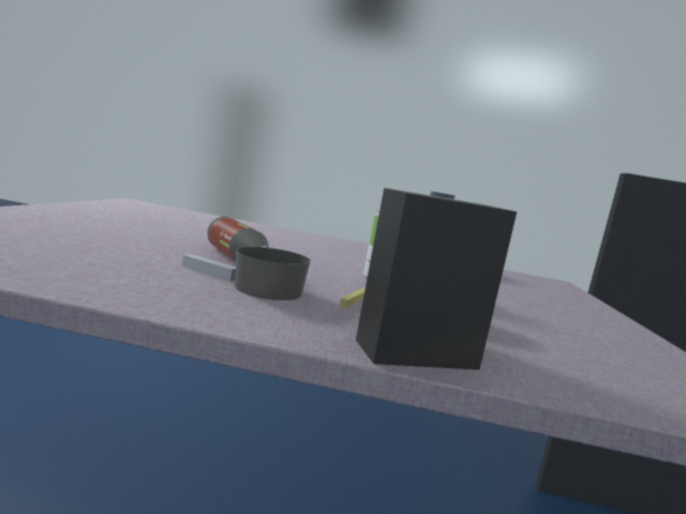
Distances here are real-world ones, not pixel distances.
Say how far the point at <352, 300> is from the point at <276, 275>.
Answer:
11.5 cm
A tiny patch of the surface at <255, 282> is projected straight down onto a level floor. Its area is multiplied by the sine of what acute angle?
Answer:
5°
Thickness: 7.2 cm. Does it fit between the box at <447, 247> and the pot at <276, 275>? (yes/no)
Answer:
Yes
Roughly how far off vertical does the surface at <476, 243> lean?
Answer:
0°
